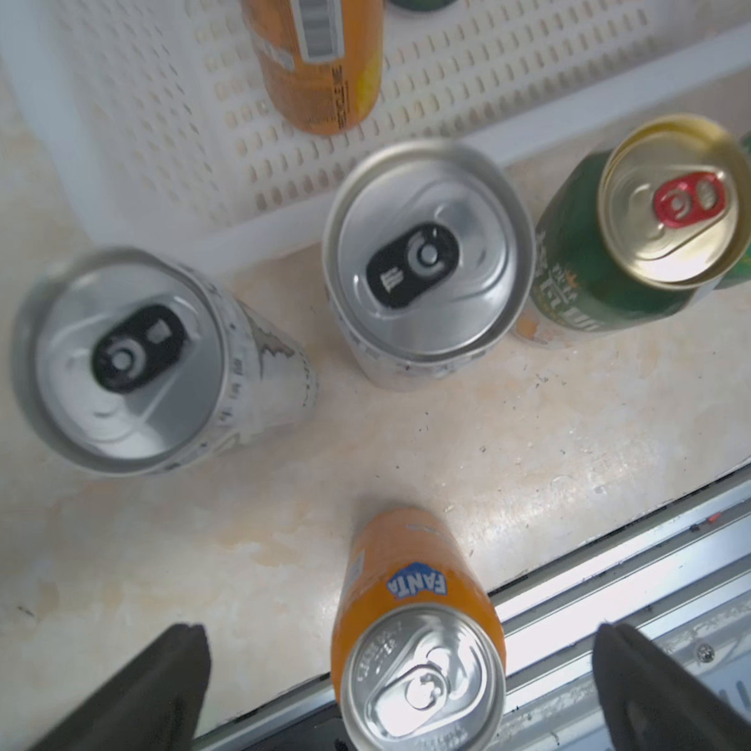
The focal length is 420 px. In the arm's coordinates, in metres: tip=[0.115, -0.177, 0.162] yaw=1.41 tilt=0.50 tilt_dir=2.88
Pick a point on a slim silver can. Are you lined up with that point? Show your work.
Slim silver can: pixel (154, 373)
Where the gripper would land: (372, 492)
Error right in the image ≈ -0.057 m
Error up in the image ≈ 0.056 m
Image right, in the arm's axes = (cos(yaw), sin(yaw)) = (cos(1.41), sin(1.41)) = (0.160, 0.987)
Image up, in the arm's axes = (-sin(yaw), cos(yaw)) = (-0.987, 0.160)
Move = error right × image right + error up × image up = -0.057 × (0.160, 0.987) + 0.056 × (-0.987, 0.160) = (-0.064, -0.047) m
New position = tip + move = (0.115, -0.177) + (-0.064, -0.047) = (0.051, -0.224) m
Length of the move = √((-0.064)² + (-0.047)²) = 0.079 m
Lined up (within 0.02 m)? 0.079 ≥ 0.02, so no
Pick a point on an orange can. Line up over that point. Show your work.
Orange can: pixel (317, 40)
Where the gripper would land: (372, 492)
Error right in the image ≈ -0.023 m
Error up in the image ≈ 0.193 m
Image right, in the arm's axes = (cos(yaw), sin(yaw)) = (cos(1.41), sin(1.41)) = (0.160, 0.987)
Image up, in the arm's axes = (-sin(yaw), cos(yaw)) = (-0.987, 0.160)
Move = error right × image right + error up × image up = -0.023 × (0.160, 0.987) + 0.193 × (-0.987, 0.160) = (-0.194, 0.008) m
New position = tip + move = (0.115, -0.177) + (-0.194, 0.008) = (-0.079, -0.169) m
Length of the move = √((-0.194)² + 0.008²) = 0.194 m
Lined up already (within 0.02 m)? 0.194 ≥ 0.02, so no
